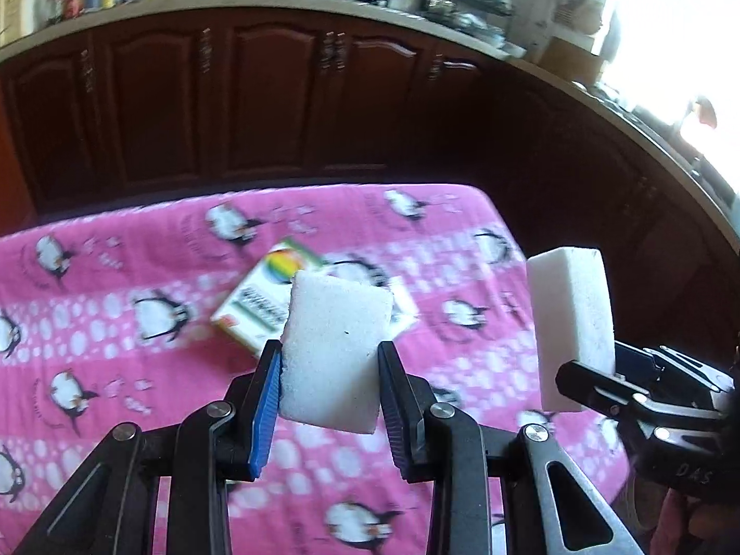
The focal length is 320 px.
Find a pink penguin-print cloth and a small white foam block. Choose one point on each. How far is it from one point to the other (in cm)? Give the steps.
Pink penguin-print cloth: pixel (57, 332), depth ≈ 21.9 cm
Small white foam block: pixel (337, 320), depth ≈ 11.8 cm
Gap in the image plane ≈ 26.3 cm
Depth gap = 21.9 - 11.8 = 10.1 cm
Distance = √(gap in the image plane² + depth gap²) = √(26.3² + 10.1²) = 28.2 cm
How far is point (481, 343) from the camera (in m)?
0.294
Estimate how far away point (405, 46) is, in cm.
94.2
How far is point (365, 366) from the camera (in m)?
0.113
